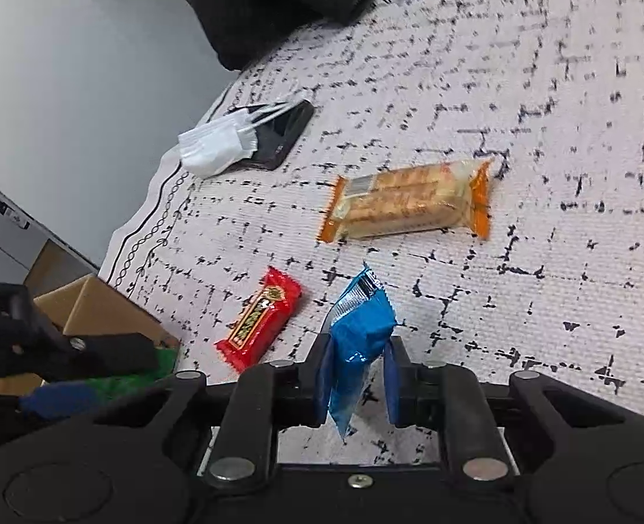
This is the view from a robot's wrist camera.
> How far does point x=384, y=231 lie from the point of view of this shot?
24.1 cm or so.
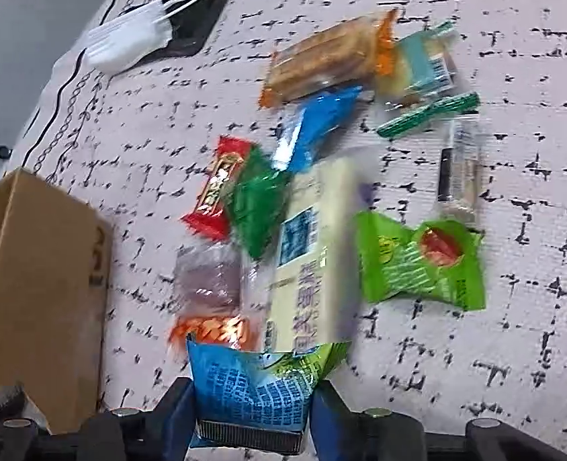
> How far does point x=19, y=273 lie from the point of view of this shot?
27.9 cm or so.
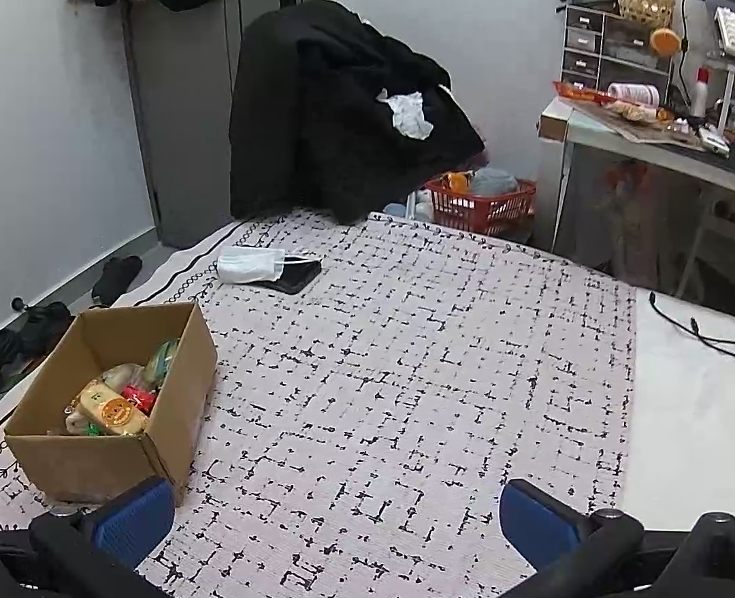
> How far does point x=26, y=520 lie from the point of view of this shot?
37.5 cm or so.
